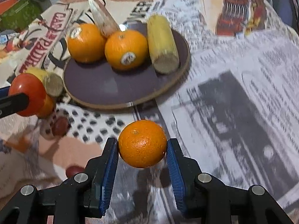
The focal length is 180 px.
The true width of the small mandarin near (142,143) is 3.2 centimeters.
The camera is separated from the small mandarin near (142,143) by 11.0 centimeters.
